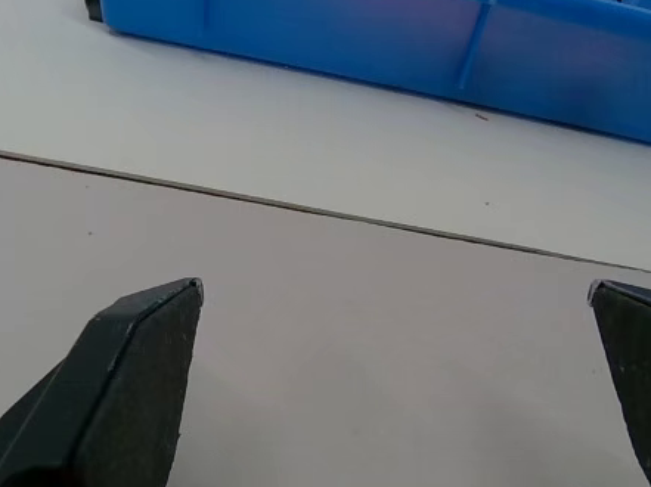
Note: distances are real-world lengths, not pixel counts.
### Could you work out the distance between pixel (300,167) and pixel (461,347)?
about 3.2 in

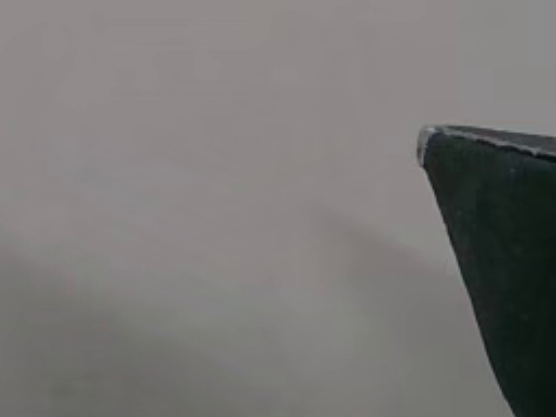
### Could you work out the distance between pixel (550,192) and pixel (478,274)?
about 0.7 in

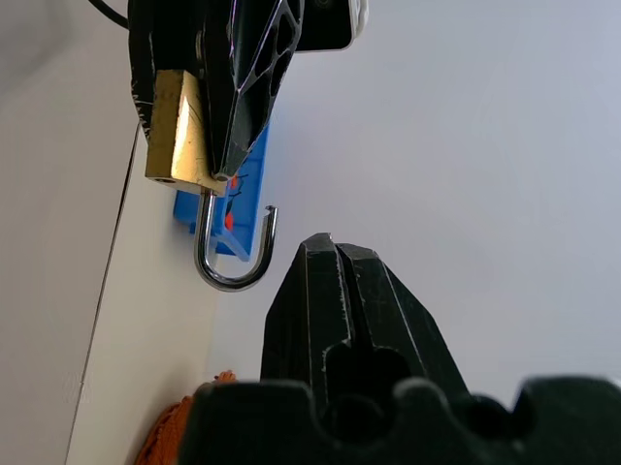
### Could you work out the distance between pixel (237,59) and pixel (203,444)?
about 3.1 in

